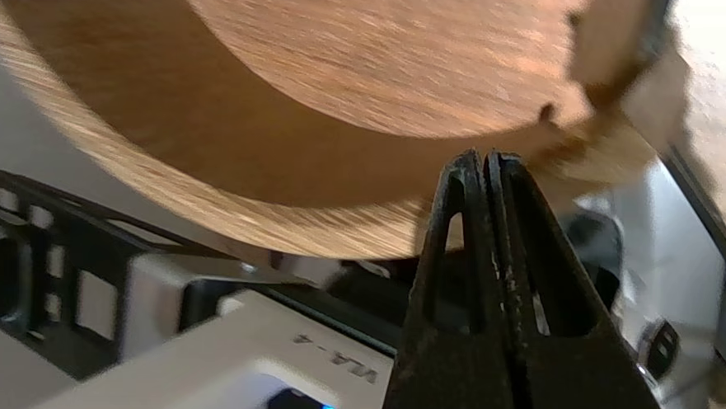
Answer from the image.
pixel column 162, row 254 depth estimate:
43.8 centimetres
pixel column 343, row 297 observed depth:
44.2 centimetres
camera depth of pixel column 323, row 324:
39.4 centimetres
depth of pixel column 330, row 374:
33.0 centimetres
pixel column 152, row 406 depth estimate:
28.3 centimetres
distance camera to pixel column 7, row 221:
49.8 centimetres
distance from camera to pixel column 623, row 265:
47.0 centimetres
